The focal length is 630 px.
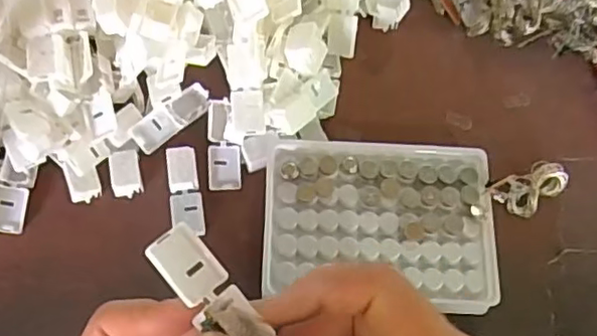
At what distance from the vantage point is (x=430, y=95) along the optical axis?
0.43 m

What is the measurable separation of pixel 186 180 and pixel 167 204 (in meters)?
0.02

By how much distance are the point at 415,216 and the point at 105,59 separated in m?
0.21

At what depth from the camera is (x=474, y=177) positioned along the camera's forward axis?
1.205 feet

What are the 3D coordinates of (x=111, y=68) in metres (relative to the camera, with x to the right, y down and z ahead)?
(-0.116, -0.061, 0.387)

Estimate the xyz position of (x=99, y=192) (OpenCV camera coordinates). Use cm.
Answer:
(-12.0, 1.5, 37.3)

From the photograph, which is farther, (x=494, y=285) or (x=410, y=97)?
(x=410, y=97)

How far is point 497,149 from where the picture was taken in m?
0.41

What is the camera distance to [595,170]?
405 mm

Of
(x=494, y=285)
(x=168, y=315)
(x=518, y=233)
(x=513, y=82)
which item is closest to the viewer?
(x=168, y=315)

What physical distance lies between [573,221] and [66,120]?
0.32 m

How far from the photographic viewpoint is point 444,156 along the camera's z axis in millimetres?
382

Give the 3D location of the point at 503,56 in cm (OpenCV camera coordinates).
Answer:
(14.1, -7.6, 44.1)

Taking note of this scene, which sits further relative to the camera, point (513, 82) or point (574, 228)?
point (513, 82)

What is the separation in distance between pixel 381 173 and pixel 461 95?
102 mm

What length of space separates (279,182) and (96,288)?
125 millimetres

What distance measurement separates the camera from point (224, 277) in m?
0.23

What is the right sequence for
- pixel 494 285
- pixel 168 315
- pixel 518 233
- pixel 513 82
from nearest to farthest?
pixel 168 315
pixel 494 285
pixel 518 233
pixel 513 82

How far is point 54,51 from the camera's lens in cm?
35.7

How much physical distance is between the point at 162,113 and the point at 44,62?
7.2cm

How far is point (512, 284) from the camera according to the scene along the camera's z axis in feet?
1.23

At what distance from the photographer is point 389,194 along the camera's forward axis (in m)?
0.36

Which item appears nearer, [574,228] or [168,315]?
[168,315]
